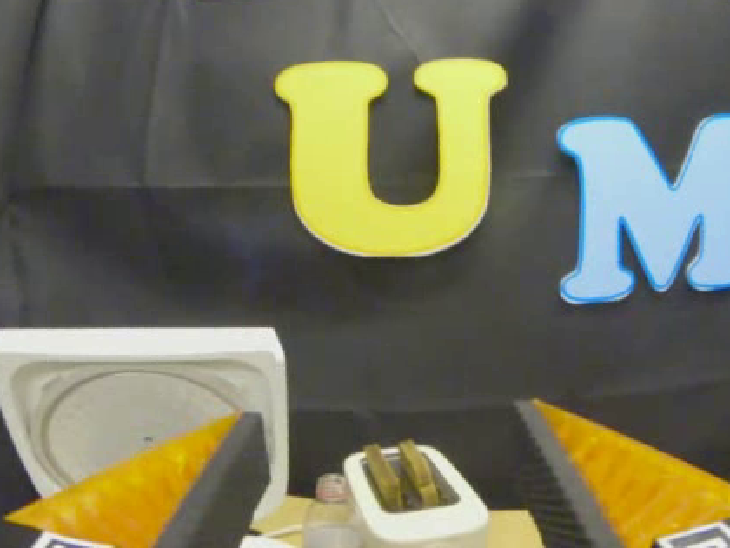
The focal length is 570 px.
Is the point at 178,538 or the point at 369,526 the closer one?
the point at 178,538

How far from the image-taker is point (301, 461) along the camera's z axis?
0.910 meters

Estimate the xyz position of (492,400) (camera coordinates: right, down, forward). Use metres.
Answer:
(0.202, 0.241, 0.869)

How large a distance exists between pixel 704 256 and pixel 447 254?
42.2cm

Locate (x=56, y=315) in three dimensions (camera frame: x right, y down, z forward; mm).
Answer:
(-570, 114, 925)

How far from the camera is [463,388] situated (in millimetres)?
871

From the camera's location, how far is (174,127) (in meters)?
0.877

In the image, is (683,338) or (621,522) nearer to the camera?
(621,522)

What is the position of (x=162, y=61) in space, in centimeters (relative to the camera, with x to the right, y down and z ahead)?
(-36.8, -41.2, 87.2)

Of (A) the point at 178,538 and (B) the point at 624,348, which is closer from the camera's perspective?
(A) the point at 178,538

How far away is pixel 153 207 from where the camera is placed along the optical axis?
2.914 feet

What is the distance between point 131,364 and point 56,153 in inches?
26.56

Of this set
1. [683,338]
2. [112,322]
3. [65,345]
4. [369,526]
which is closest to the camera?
[65,345]

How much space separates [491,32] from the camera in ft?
2.622

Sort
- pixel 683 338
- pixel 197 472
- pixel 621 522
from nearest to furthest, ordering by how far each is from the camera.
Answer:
pixel 621 522, pixel 197 472, pixel 683 338

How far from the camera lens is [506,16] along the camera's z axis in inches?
31.17

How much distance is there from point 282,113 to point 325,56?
13.1cm

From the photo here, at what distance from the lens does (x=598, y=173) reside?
792 millimetres

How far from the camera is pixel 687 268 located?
78.5cm

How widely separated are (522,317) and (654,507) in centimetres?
77.2

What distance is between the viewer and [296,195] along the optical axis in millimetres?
859

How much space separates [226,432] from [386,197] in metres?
0.736

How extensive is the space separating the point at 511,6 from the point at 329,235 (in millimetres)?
525
